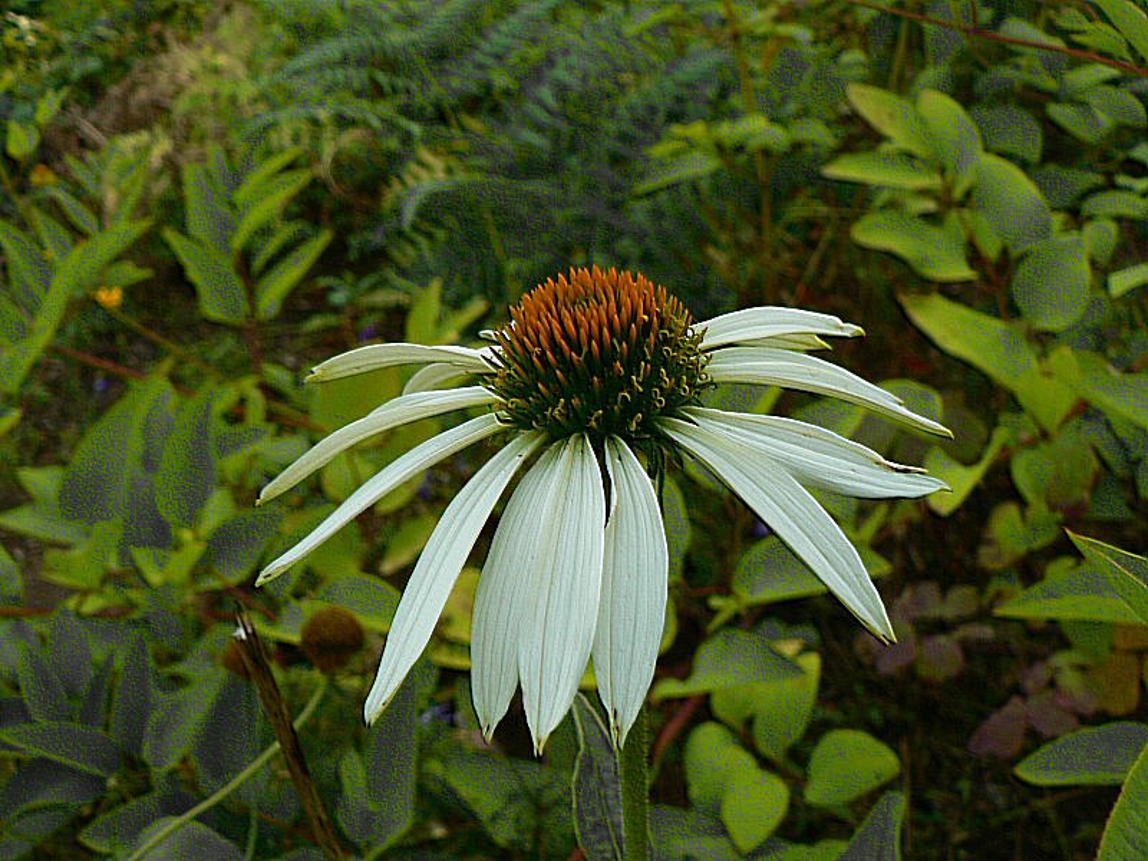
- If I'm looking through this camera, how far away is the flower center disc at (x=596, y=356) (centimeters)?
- 25.8 cm
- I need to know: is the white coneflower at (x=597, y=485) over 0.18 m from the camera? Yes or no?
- yes
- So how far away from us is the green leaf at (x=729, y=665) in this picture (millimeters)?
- 293 mm
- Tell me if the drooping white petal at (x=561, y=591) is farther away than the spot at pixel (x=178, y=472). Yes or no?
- no
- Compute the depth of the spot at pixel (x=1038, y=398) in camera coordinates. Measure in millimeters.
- 338 mm
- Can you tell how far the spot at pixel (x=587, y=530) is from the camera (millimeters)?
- 222 mm
